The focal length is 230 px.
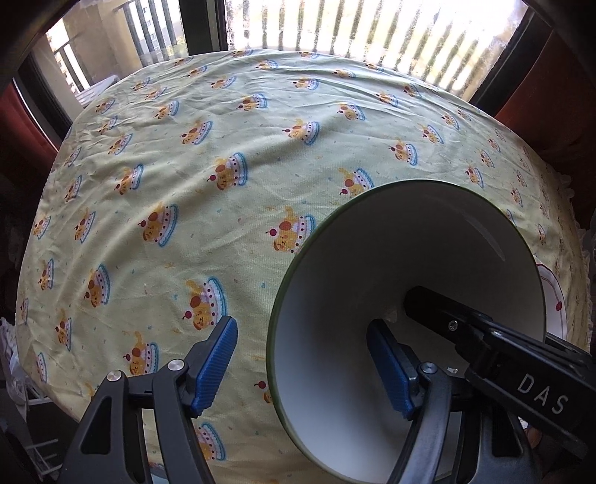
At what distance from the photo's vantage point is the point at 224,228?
0.17 m

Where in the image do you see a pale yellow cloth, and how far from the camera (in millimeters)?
(242, 156), 190 millimeters

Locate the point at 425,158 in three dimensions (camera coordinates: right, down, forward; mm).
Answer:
(147, -119, 219)

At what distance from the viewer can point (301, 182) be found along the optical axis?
0.629 ft

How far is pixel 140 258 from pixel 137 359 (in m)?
0.08

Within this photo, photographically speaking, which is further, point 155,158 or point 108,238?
point 155,158

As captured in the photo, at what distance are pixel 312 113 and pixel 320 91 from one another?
0.06 m

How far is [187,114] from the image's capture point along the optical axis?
0.21m

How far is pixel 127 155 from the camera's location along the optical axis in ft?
0.62

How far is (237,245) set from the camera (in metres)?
0.17

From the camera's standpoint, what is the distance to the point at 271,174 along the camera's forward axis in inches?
7.49

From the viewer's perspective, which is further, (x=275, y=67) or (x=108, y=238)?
(x=275, y=67)

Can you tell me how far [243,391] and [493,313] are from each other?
0.17 metres

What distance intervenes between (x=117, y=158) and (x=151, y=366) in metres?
0.23

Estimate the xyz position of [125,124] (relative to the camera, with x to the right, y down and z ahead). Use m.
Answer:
(-0.241, -0.188, 0.204)

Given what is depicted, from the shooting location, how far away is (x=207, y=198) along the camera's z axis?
0.583 ft

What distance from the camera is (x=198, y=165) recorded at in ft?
0.61

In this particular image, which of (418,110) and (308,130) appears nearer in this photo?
(308,130)
